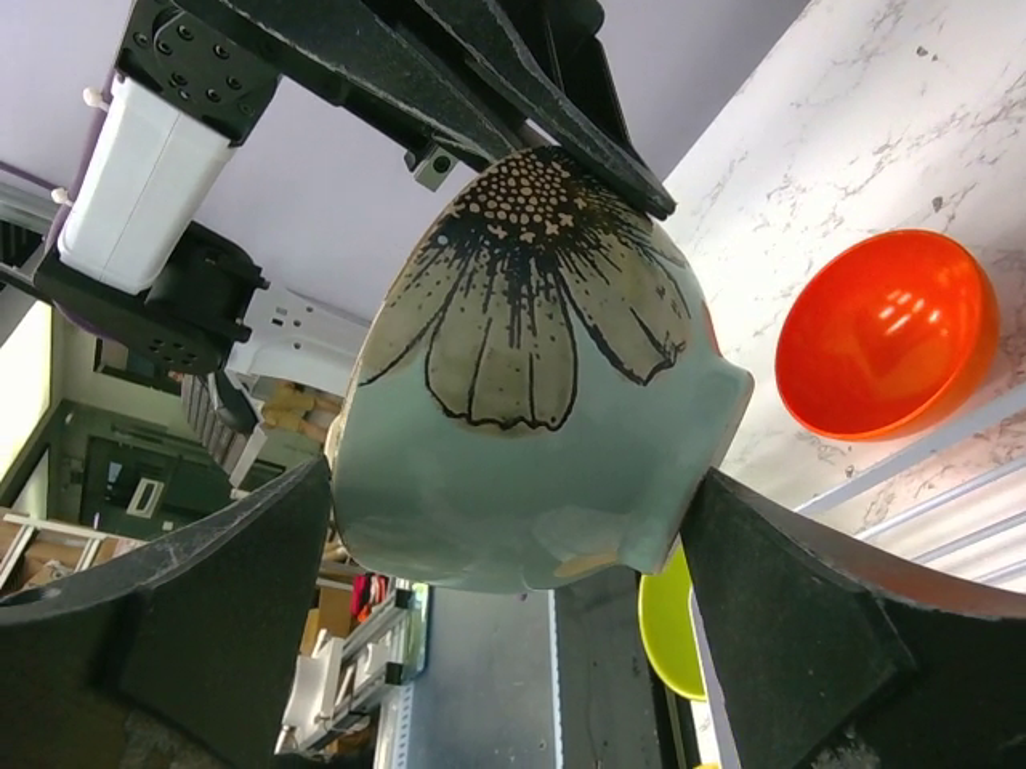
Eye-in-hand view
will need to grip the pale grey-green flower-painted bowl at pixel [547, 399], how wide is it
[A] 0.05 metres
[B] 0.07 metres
B
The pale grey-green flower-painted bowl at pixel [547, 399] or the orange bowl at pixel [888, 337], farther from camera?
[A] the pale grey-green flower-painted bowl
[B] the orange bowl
B
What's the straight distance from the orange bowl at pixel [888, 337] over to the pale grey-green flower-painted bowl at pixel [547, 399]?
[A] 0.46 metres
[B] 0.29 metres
B
